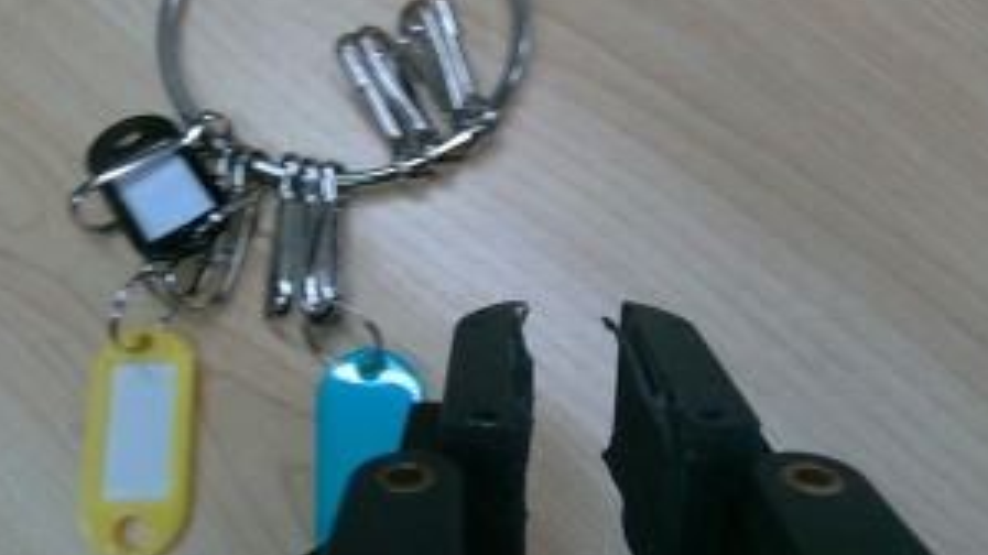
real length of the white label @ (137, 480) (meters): 0.03
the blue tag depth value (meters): 0.15
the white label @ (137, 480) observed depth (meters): 0.14
